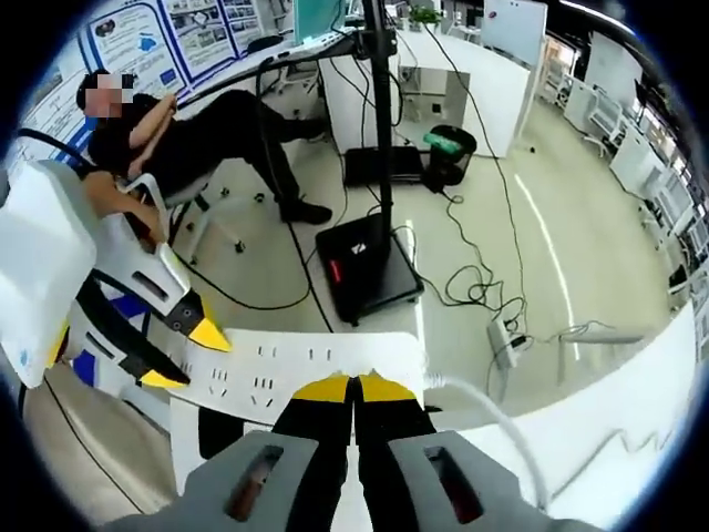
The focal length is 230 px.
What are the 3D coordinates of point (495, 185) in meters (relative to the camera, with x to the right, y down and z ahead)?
(0.889, -0.524, 1.200)

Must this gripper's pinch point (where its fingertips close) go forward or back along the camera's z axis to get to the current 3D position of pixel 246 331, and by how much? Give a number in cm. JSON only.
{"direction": "forward", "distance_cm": 4.1}

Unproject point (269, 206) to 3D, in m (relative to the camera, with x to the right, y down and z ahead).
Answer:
(-0.500, -0.373, 1.294)

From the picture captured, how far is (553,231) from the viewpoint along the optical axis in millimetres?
1010

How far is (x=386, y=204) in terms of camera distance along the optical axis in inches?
27.18

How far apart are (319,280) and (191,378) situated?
2.905 ft

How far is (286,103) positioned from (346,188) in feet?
6.023

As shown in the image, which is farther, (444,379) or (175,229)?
(175,229)

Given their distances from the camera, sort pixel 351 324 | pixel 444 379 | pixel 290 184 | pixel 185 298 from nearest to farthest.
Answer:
pixel 185 298, pixel 444 379, pixel 351 324, pixel 290 184

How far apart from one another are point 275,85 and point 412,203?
293.7cm

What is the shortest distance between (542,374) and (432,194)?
108.7 cm

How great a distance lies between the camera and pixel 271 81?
236.3 centimetres

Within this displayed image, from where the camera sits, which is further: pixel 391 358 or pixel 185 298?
pixel 391 358

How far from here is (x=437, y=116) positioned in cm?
154.5

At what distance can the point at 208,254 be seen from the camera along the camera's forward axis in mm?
1189

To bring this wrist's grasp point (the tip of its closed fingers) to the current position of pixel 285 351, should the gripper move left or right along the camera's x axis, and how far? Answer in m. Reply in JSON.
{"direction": "left", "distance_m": 0.061}

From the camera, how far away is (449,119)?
1.323m

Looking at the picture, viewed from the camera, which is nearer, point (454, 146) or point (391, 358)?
point (391, 358)

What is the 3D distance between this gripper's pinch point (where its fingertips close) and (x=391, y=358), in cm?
2.5

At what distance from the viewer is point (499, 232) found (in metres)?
1.046

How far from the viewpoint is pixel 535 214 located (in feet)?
3.524

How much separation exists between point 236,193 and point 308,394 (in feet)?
5.368

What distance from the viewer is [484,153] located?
129.7 cm

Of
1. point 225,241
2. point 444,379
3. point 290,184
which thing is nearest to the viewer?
point 444,379

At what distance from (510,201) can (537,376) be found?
98.8 cm

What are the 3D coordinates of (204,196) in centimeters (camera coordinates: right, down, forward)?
(-113.6, -55.2, 145.3)

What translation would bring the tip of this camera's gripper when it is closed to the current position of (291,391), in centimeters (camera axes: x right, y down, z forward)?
(-5.4, 2.9, 1.4)
